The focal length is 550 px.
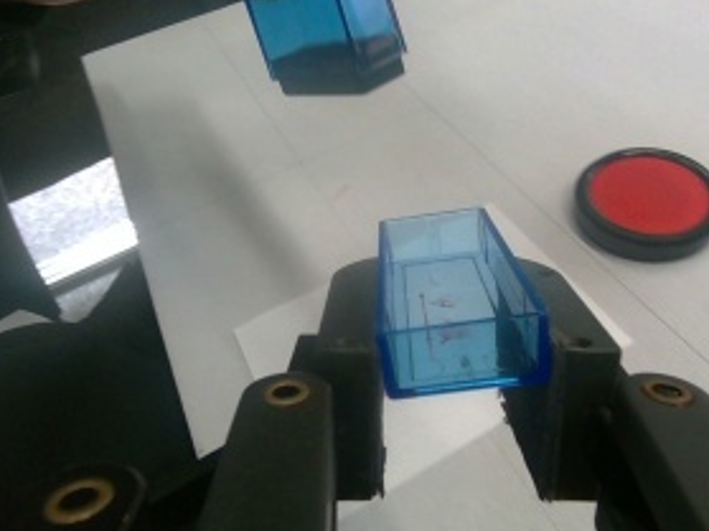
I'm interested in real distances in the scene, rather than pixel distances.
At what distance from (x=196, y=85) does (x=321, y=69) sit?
289mm

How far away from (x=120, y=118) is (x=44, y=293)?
0.172 meters

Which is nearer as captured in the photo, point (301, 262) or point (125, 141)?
point (301, 262)

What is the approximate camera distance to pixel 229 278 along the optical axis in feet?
0.964

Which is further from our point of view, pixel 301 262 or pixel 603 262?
pixel 301 262

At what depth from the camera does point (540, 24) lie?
39.7cm

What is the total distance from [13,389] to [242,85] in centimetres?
25.0

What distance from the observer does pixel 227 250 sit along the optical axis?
30.7 cm

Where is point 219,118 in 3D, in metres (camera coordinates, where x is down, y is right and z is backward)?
(-0.102, -0.093, -0.392)

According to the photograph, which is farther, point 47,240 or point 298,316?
point 47,240

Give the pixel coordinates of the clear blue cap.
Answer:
(458,301)

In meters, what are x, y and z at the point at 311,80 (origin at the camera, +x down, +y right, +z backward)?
(-0.058, -0.013, -0.176)

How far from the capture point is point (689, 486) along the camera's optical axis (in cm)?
5.2

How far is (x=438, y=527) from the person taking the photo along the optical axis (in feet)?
0.641

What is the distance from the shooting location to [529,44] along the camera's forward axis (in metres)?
0.382

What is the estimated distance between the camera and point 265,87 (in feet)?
1.335

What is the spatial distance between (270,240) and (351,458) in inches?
9.28

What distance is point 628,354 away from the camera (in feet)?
0.726
